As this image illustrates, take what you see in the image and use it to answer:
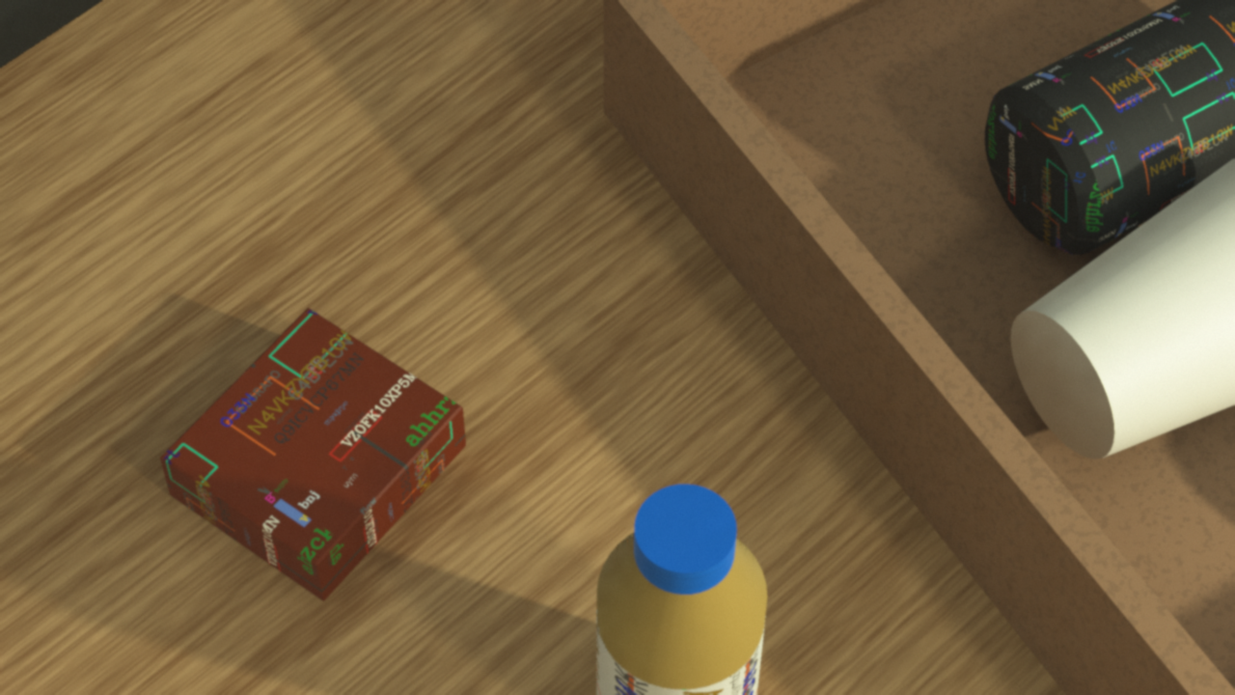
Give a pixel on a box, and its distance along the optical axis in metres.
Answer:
(315,453), 0.894 metres

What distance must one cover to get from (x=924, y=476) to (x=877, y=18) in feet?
0.739

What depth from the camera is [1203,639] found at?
88.3cm

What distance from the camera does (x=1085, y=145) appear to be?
92.0cm

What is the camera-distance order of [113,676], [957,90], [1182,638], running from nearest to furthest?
[1182,638] < [113,676] < [957,90]

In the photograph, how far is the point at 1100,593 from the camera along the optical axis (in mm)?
815

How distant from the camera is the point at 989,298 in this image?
96.1 cm

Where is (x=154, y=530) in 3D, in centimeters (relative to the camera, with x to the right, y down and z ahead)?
(-16.2, 6.4, 90.8)

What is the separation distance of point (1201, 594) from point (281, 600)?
0.316 m

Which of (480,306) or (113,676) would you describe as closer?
(113,676)

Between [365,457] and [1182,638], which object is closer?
[1182,638]

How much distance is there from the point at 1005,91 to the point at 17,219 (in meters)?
0.373

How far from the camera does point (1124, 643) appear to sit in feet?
2.677

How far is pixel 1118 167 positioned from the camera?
92.4cm

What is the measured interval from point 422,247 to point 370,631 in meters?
0.162

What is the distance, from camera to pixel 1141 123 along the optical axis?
0.927m

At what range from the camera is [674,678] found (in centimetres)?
78.2

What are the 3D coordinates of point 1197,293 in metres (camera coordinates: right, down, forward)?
(0.195, -0.018, 0.874)
